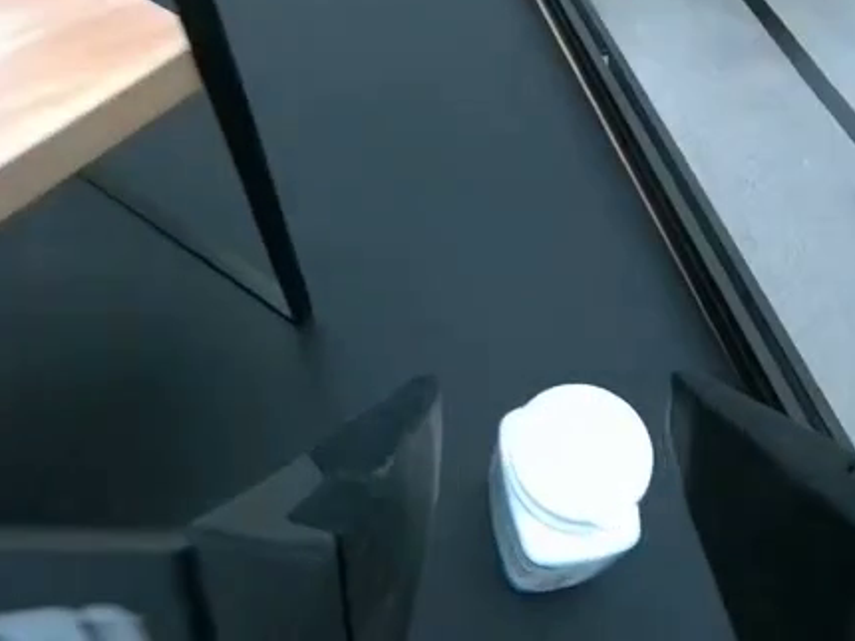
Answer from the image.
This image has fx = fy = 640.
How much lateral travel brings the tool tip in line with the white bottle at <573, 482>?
The left/right displacement of the white bottle at <573, 482> relative to the tool tip is 0.4 inches right.
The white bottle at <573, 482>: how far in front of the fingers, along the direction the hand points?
Only counting the approach direction, the white bottle at <573, 482> is forward of the fingertip plane by 1.7 inches.
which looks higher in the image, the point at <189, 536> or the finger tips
In the image, the finger tips appear higher than the point at <189, 536>.
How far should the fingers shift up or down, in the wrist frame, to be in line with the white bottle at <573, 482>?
For the arm to point straight at the white bottle at <573, 482>, its up/down shift in the gripper's own frame is 2.1 inches down.
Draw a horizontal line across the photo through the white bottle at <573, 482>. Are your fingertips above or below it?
In the photo, the fingertips are above the white bottle at <573, 482>.
